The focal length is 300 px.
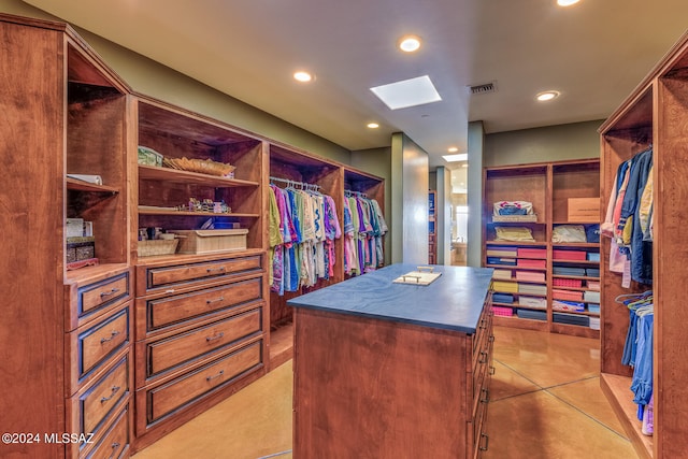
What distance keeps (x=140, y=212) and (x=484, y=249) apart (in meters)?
3.74

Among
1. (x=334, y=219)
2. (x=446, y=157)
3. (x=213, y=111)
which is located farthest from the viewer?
(x=446, y=157)

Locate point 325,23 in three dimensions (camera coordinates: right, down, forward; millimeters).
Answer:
(-118, -1294, 1875)

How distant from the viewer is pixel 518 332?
143 inches

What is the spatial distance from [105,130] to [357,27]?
1.62 m

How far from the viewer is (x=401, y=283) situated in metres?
1.89

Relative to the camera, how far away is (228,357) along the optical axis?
2.24 m

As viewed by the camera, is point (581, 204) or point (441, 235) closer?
point (581, 204)

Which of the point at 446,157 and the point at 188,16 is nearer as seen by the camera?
the point at 188,16

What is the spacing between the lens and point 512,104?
125 inches

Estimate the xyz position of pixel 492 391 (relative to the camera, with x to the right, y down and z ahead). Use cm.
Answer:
(117, 128, 235)

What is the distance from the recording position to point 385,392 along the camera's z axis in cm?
123

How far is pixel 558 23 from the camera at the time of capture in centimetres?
186

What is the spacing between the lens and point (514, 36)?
2.00 m

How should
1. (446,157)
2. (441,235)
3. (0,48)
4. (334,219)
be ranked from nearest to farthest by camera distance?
1. (0,48)
2. (334,219)
3. (446,157)
4. (441,235)

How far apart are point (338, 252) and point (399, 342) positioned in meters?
2.56

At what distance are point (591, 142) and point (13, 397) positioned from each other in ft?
17.3

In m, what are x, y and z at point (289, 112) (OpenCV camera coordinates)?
(-0.62, -1.35, 3.44)

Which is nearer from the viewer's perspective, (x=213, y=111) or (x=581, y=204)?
(x=213, y=111)

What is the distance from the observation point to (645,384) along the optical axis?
1.64 m

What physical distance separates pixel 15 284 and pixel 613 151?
3.63m

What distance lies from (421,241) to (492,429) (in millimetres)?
3368

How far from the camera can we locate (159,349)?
1837 mm
